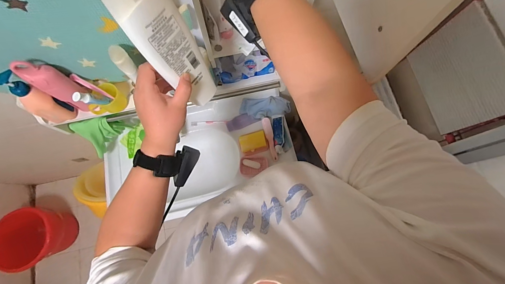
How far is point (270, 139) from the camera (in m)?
0.98
